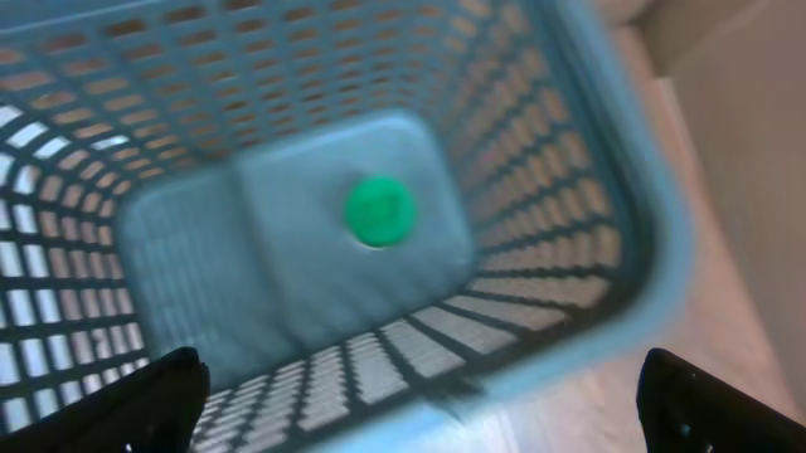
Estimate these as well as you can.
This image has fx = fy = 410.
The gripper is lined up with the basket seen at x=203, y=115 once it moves 0.183 m to the left and 0.001 m up.
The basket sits 0.370 m from the camera.
